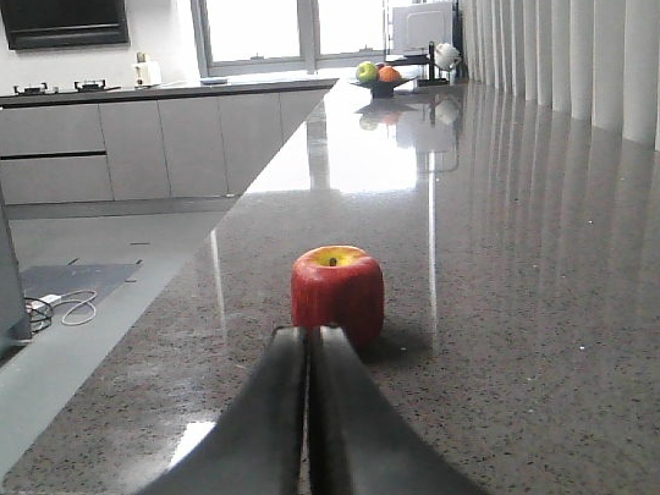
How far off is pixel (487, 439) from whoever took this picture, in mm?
323
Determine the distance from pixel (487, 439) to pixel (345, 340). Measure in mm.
234
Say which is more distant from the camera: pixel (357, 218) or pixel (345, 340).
pixel (357, 218)
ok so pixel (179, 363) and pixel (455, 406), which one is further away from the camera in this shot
pixel (179, 363)
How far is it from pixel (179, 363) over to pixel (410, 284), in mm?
210
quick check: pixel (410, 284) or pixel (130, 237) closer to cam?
pixel (410, 284)
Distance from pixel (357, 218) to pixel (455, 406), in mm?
407
